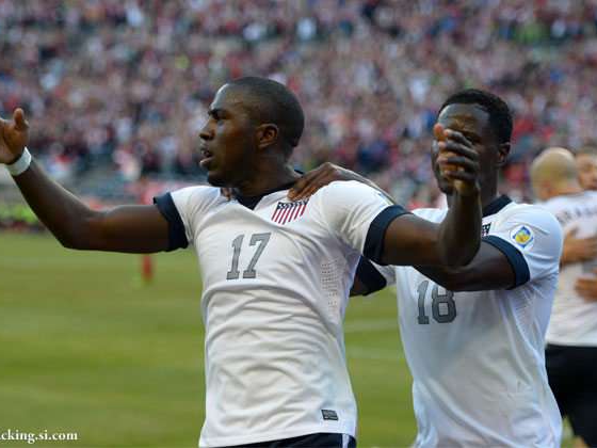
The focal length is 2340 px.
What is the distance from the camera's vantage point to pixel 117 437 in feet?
54.7

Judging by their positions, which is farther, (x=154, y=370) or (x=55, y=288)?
(x=55, y=288)

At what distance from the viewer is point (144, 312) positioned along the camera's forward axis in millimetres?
32024

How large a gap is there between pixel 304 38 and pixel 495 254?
6886cm

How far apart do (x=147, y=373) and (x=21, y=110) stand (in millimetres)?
14405

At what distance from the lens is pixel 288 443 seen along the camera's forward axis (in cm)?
722

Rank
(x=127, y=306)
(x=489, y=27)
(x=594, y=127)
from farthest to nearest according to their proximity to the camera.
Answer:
(x=489, y=27)
(x=594, y=127)
(x=127, y=306)

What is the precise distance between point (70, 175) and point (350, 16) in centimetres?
1036

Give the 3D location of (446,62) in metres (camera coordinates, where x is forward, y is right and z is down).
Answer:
(65.83, 4.15, -4.54)

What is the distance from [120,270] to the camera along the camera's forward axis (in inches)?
1812

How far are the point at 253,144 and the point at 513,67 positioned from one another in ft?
181

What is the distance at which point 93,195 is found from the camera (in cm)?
6992

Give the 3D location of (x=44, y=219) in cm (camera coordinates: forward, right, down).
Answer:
(819, -89, -2)

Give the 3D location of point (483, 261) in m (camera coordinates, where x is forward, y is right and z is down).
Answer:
(7.55, 0.60, 0.12)

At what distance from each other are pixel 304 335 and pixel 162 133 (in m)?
65.3

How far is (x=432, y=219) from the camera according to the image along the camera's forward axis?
866cm

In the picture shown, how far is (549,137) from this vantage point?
5558 centimetres

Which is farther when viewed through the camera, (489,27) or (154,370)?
(489,27)

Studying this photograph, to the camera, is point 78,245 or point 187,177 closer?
point 78,245

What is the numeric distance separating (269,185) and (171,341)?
60.7 ft

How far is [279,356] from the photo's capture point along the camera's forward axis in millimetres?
7344

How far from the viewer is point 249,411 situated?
7.30 meters

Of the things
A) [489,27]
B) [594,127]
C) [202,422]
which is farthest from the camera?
[489,27]
